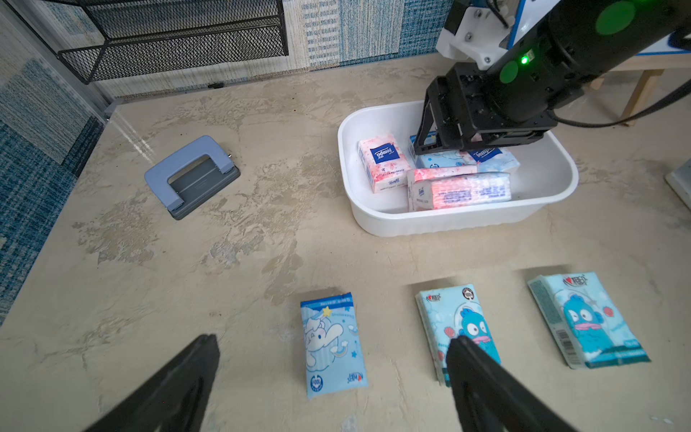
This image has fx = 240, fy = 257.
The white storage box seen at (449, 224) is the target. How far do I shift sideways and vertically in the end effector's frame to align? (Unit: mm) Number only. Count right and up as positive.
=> 124, -43
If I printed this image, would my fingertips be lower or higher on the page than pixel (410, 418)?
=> higher
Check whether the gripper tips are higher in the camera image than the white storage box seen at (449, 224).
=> no
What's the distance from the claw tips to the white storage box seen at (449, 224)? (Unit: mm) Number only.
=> 209
